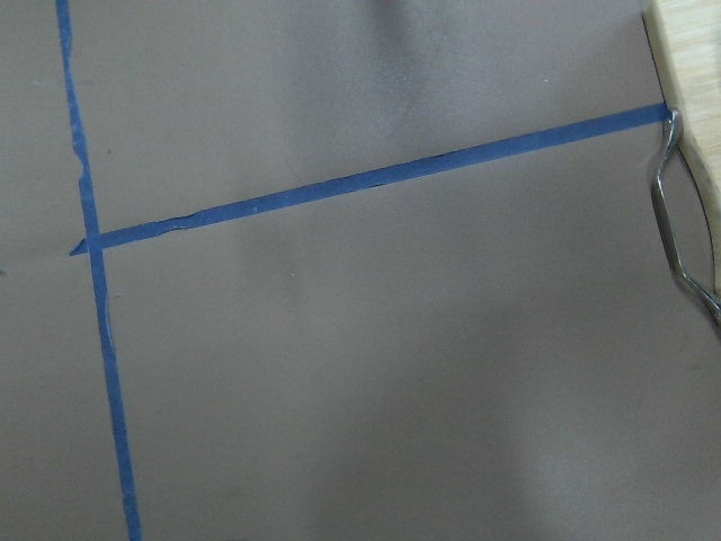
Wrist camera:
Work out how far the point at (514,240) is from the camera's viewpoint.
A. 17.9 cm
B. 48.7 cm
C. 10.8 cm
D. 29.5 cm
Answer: D. 29.5 cm
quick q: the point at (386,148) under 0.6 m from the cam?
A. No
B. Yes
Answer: B. Yes
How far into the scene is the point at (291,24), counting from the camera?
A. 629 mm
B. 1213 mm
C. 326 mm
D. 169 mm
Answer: C. 326 mm
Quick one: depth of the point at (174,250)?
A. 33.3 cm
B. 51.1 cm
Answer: A. 33.3 cm
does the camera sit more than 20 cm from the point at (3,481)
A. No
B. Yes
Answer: B. Yes
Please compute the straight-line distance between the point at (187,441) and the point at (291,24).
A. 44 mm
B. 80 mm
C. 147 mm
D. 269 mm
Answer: D. 269 mm
